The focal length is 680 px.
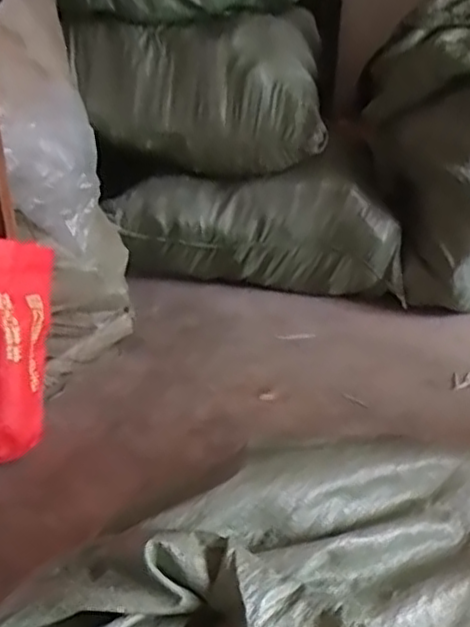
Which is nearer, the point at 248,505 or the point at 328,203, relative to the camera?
the point at 248,505

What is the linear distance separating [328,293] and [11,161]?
884 mm

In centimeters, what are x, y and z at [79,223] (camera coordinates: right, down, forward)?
(-30.2, -17.1, 138.9)

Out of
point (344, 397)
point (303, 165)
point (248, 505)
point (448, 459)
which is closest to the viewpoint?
point (248, 505)

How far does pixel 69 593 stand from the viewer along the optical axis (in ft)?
2.475

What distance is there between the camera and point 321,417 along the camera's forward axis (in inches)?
56.43

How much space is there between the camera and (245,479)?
0.895 m

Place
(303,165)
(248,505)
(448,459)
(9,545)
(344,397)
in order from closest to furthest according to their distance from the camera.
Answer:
(248,505), (448,459), (9,545), (344,397), (303,165)

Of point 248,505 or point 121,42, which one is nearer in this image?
point 248,505

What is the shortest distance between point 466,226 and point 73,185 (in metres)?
0.913

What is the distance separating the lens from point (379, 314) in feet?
6.039

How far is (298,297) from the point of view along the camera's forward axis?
1883mm

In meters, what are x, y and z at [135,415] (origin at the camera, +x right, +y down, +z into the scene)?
(-0.200, 0.208, 1.379)

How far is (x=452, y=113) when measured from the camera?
1569 mm

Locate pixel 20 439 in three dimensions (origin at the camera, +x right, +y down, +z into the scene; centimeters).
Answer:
(-39.7, 23.6, 127.1)

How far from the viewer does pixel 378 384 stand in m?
1.532

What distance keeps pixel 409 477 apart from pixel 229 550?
0.332 m

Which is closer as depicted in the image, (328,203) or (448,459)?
(448,459)

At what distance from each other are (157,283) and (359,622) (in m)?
1.305

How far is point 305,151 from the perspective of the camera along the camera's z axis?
5.584 ft

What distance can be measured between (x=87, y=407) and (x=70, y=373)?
0.462 feet

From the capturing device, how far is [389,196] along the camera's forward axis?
183.6cm

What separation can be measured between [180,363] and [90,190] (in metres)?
0.418
